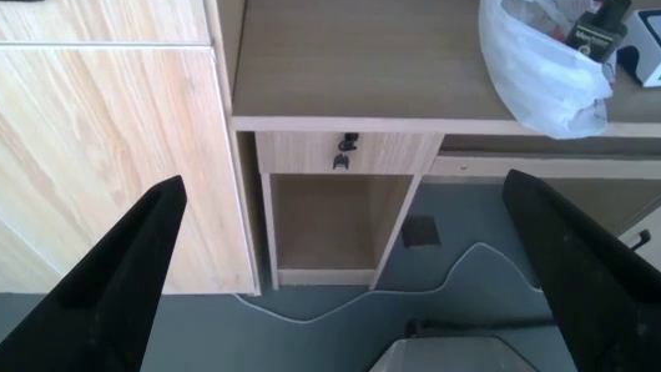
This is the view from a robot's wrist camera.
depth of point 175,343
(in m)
1.152 meters

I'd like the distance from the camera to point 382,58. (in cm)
67.6 centimeters

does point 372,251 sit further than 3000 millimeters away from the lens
nope

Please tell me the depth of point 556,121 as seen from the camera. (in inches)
23.4 inches

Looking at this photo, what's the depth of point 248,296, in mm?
1254 millimeters

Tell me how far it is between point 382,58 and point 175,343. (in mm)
992 millimeters

